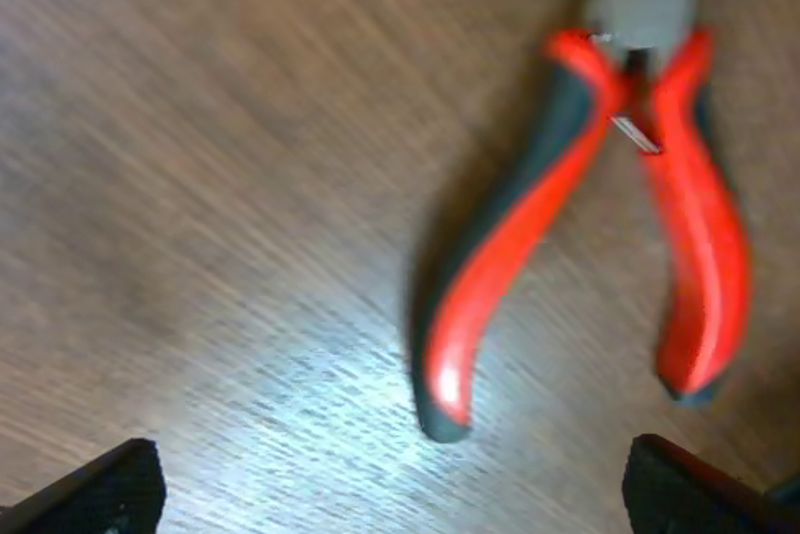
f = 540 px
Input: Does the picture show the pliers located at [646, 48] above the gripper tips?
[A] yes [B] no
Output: [A]
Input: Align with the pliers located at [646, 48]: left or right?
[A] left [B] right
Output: [B]
